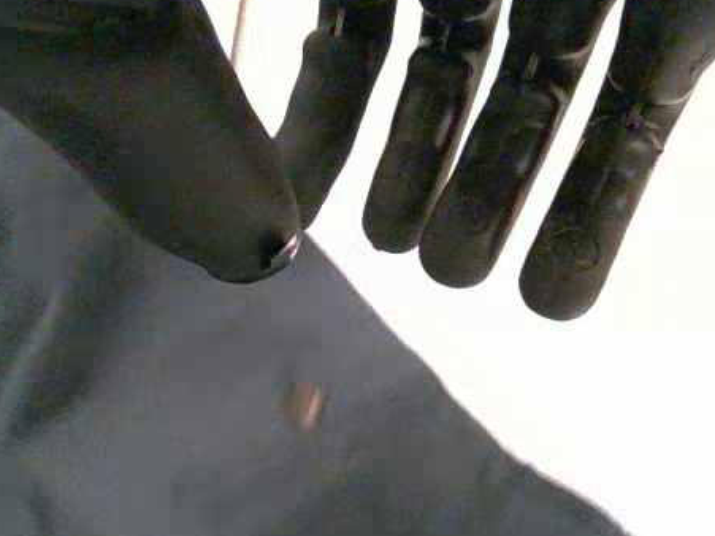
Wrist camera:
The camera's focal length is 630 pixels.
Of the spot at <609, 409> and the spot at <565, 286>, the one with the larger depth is the spot at <609, 409>.
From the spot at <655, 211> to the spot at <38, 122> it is 0.585 m.
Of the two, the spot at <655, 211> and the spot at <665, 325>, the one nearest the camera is the spot at <665, 325>.
